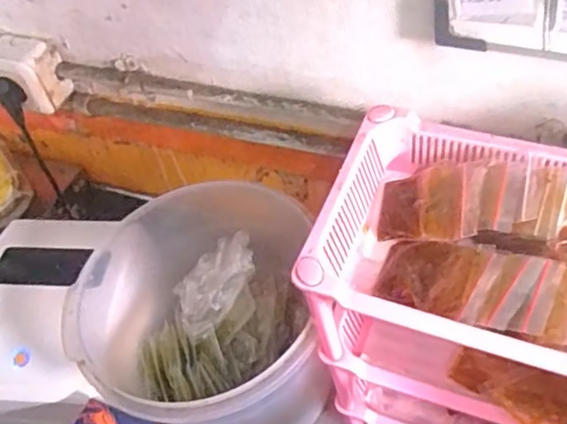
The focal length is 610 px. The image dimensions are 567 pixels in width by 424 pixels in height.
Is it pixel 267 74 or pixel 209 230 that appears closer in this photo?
pixel 267 74

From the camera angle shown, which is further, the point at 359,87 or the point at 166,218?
the point at 166,218

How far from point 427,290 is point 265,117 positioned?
1.018ft

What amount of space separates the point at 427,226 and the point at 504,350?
133mm

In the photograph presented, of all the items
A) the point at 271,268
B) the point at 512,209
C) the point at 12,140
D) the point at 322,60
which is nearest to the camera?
the point at 512,209

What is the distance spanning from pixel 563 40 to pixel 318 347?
34.0 cm

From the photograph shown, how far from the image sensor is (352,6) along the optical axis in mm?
556

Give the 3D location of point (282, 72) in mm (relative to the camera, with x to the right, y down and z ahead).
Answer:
(-1, -148, 648)

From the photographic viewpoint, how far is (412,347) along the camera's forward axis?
0.605 metres

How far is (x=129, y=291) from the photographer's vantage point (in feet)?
2.352

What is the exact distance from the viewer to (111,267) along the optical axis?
0.715 m

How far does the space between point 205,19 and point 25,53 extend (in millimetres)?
248

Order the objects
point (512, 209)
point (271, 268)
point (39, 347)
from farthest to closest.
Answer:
point (271, 268)
point (39, 347)
point (512, 209)

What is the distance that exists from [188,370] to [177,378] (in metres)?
0.016

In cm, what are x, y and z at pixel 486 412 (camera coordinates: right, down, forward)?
(17.6, 17.5, 52.6)

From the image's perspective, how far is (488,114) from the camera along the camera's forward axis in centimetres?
58.5

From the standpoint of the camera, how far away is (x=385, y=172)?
565 millimetres

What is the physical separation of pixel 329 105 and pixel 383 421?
0.353m

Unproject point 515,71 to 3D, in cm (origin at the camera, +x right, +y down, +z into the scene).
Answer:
(21.1, -12.7, 53.4)

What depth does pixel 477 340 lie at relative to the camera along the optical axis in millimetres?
425

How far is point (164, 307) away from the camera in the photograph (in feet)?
2.451

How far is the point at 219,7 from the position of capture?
619 mm
